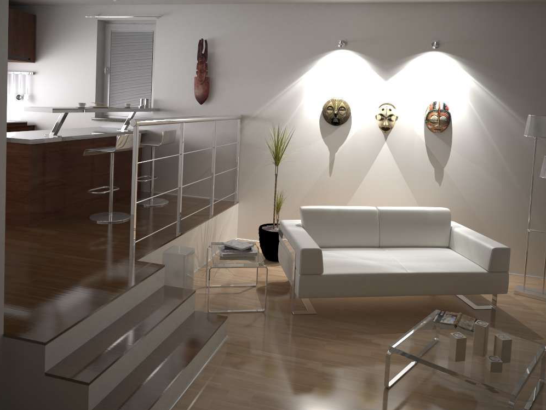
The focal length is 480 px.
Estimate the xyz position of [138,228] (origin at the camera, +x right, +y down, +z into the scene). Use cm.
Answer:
(-123, 21, 448)

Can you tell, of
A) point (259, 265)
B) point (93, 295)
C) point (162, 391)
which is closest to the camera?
point (162, 391)

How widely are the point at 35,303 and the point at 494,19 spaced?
475 centimetres

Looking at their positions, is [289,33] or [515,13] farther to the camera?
[289,33]

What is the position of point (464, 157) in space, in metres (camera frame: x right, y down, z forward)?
(2.02, -0.50, 5.05)

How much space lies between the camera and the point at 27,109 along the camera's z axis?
4.18 meters

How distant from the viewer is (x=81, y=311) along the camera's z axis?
111 inches

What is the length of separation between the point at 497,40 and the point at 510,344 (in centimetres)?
321

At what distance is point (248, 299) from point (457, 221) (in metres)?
2.46

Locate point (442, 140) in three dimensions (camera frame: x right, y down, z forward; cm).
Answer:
(181, -68, 507)

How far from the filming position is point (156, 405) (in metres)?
2.61

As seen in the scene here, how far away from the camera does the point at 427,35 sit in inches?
193

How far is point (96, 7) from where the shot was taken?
5.86 m

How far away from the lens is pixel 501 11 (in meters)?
4.66

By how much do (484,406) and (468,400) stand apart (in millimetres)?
89

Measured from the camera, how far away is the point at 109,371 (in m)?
2.60

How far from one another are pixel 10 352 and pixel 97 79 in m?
4.36

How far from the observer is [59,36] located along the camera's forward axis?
6077 millimetres

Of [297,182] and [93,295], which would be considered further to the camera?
[297,182]

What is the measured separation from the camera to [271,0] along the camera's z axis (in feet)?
16.6

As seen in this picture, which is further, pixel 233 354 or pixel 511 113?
pixel 511 113

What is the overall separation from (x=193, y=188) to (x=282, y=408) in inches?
139

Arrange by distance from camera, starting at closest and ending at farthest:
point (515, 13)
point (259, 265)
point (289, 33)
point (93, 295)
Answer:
point (93, 295), point (259, 265), point (515, 13), point (289, 33)
